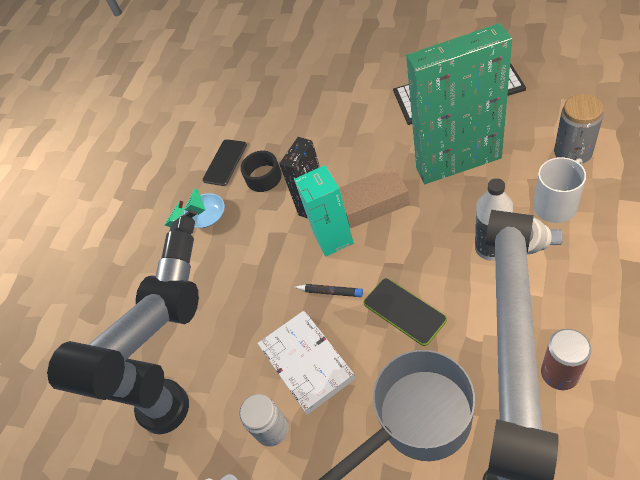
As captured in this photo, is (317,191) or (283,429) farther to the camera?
(317,191)

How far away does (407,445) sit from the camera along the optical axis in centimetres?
97.5

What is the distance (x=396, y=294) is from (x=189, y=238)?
429 mm

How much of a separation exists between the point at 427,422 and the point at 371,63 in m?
0.99

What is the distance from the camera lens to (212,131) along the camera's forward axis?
63.40 inches

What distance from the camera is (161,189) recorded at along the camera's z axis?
1.53m

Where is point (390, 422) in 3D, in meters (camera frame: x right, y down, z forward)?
(0.128, 0.331, 1.088)

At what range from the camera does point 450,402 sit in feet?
3.57

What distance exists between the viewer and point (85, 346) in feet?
3.09

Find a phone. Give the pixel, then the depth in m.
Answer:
(224, 162), 1.526 m

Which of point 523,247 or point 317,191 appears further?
point 317,191

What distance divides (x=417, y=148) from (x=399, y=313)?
1.217ft

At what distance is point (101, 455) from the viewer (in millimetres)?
1163

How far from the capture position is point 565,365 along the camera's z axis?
97.4cm

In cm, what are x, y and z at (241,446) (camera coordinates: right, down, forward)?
(-14.7, 38.6, 112.0)

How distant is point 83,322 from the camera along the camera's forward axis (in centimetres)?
134.5

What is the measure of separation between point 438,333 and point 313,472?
13.81 inches

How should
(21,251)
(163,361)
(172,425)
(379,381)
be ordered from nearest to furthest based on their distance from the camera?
(379,381) → (172,425) → (163,361) → (21,251)
